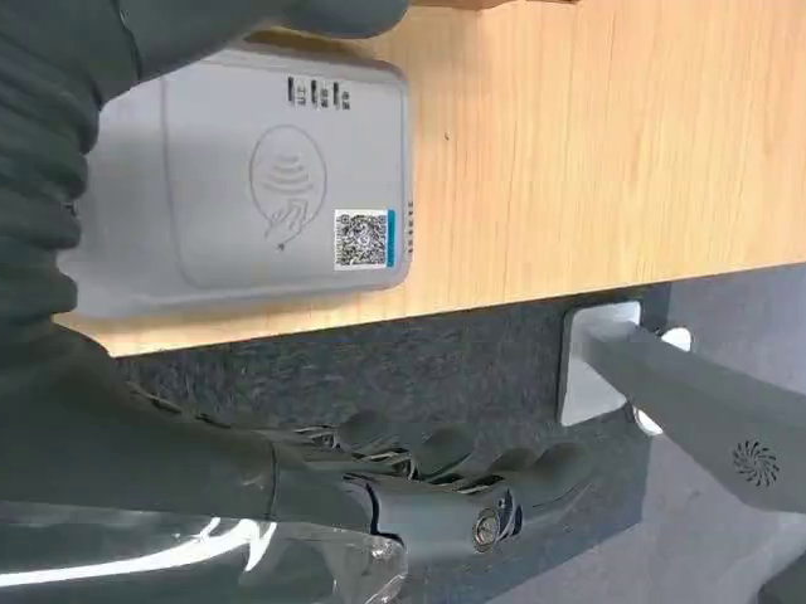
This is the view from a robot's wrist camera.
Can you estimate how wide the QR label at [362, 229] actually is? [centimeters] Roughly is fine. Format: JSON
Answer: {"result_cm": 2}
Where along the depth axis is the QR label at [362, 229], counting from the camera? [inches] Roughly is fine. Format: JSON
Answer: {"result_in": 8}
